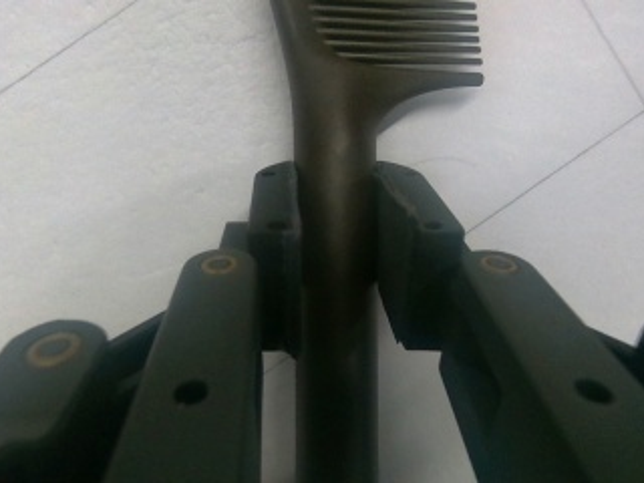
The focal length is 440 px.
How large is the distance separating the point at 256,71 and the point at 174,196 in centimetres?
3.7

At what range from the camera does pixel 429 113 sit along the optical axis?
0.111 m

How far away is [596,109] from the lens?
4.47 inches

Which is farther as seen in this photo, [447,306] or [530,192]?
[530,192]

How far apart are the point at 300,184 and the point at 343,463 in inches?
2.40

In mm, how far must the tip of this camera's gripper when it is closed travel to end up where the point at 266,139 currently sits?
25

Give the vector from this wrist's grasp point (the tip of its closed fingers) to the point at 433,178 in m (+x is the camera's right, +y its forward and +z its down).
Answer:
(0.027, 0.004, -0.011)

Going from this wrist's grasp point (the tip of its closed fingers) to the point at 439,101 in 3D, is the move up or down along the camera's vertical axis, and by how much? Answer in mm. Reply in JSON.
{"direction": "up", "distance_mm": 31}

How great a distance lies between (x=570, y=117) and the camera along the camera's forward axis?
0.113 meters

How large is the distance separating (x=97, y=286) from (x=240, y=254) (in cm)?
5.0

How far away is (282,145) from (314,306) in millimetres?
41

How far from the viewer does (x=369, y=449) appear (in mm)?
96

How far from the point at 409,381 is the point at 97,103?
0.345 ft

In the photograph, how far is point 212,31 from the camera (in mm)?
106

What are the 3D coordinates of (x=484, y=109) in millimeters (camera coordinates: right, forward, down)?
(41, 112, -33)

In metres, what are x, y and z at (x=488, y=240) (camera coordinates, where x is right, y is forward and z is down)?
(0.042, 0.114, 0.000)

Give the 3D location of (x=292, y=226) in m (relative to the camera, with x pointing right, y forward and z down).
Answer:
(-0.005, 0.080, -0.003)

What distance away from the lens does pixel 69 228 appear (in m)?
0.106

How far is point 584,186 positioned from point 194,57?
0.104 meters

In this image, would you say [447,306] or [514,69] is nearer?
[447,306]

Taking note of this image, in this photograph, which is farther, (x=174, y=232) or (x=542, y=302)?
(x=174, y=232)

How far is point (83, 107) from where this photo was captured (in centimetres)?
10.5

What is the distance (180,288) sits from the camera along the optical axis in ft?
0.233

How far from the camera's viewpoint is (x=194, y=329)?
6.3cm

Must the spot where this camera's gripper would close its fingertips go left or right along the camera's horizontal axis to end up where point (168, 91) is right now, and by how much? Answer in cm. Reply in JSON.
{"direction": "left", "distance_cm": 3.9}
